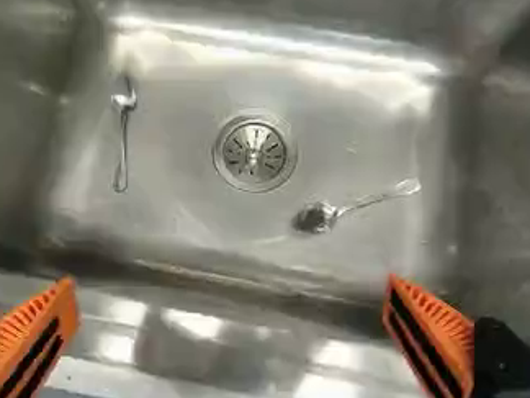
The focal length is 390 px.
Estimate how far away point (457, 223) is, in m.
0.45
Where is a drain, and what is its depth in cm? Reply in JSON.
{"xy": [254, 156], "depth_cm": 51.4}
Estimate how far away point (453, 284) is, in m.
0.43
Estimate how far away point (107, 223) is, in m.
0.49
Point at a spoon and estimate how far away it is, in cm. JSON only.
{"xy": [319, 215], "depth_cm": 48.9}
